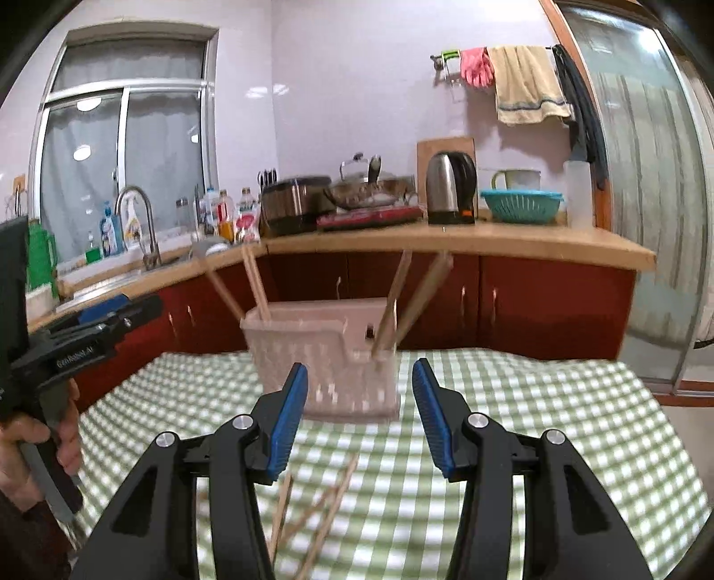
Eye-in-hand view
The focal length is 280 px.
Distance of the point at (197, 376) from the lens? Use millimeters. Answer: It's about 461 millimeters away.
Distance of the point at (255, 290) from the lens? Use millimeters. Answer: It's about 351 millimeters away.
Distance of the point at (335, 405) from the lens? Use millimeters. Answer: It's about 319 millimeters away.
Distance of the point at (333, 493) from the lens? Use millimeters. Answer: It's about 228 millimeters away.
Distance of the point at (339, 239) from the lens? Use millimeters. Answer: It's about 730 millimeters away.
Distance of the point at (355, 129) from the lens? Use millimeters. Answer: It's about 1174 millimeters away.
